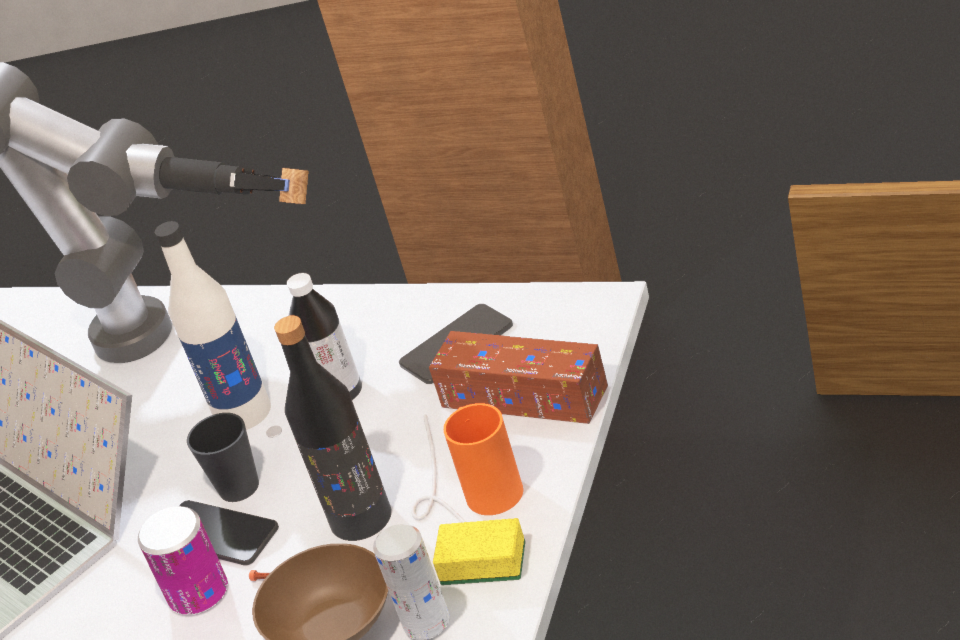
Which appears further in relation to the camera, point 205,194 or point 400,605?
point 205,194

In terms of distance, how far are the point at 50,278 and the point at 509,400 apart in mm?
2442

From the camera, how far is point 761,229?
3.852 m

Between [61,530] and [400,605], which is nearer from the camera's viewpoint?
[400,605]

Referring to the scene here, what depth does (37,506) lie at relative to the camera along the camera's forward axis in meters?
2.242

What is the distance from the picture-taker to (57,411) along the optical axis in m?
2.217

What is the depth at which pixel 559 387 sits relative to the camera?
2.122m

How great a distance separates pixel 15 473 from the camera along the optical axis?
2304 millimetres

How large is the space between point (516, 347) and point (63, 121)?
650 millimetres

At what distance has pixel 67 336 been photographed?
2.542 metres

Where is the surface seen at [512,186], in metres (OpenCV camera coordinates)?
(0.062, -0.256, 3.403)

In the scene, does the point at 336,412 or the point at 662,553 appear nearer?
the point at 336,412

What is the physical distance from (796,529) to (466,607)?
1.328 m

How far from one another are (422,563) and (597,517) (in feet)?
4.745

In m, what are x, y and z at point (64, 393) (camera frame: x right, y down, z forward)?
(-0.515, 0.091, 2.201)

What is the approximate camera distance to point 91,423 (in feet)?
7.106

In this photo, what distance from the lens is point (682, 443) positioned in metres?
3.390
